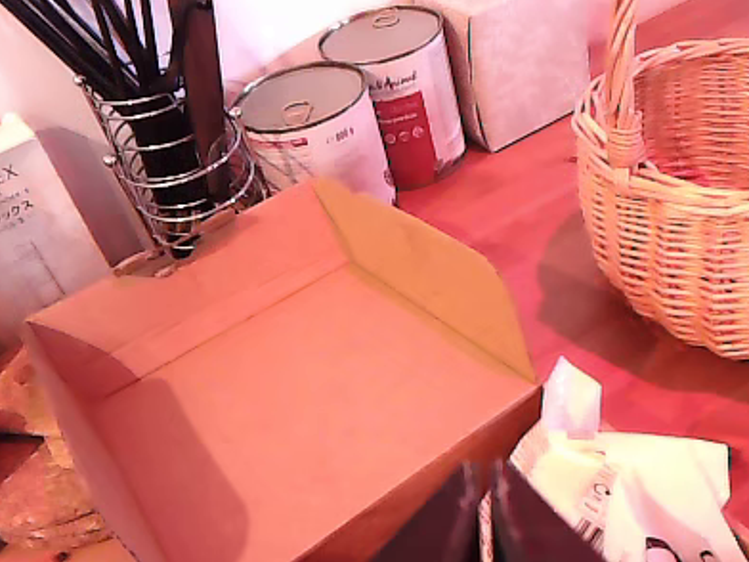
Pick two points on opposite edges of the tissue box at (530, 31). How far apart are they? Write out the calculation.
True size ≈ 12.2 cm
Opposite edges: (451, 70), (583, 6)
Size in the image = √((583 − 451)² + (70 − 6)²) = 147 px
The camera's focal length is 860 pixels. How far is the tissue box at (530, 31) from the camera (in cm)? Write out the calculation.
Depth = focal length × true size / size in the image = 860 × 12.2 / 147 = 71.4 cm
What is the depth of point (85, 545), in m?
0.490
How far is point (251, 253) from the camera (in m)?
0.560
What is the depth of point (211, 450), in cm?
45.2
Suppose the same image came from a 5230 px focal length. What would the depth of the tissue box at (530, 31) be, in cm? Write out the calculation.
Depth = focal length × true size / size in the image = 5230 × 12.2 / 147 = 434.1 cm
